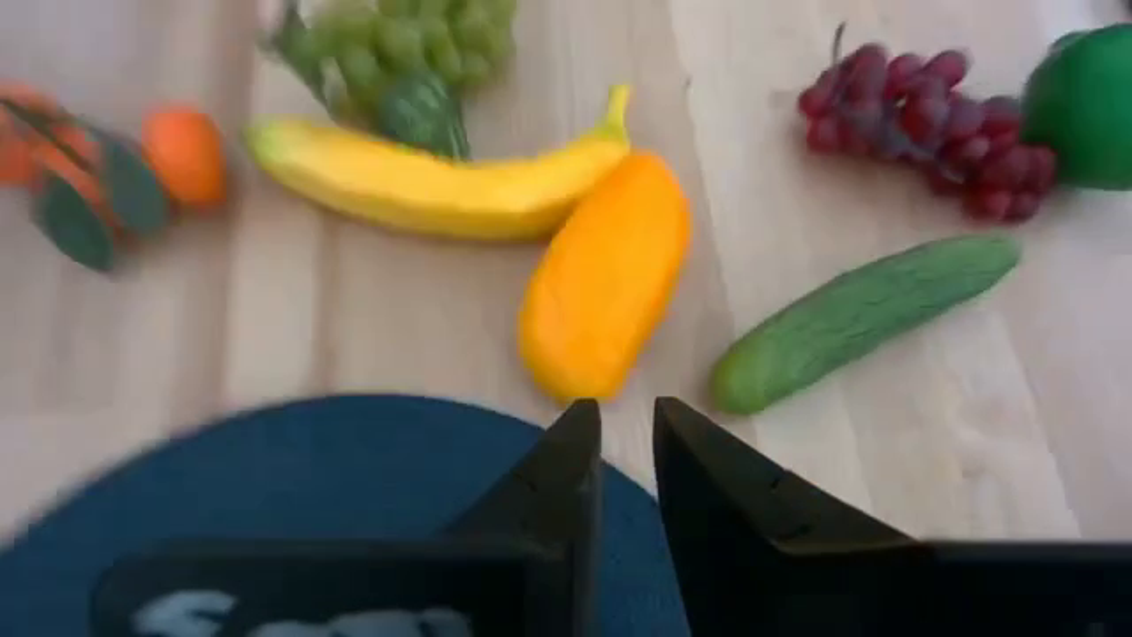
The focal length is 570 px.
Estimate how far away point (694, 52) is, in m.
0.329
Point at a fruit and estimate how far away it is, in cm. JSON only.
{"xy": [887, 298], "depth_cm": 24.7}
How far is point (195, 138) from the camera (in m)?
0.251
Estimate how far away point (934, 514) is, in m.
0.251
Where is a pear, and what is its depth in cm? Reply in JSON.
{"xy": [1079, 87], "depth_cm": 27.8}
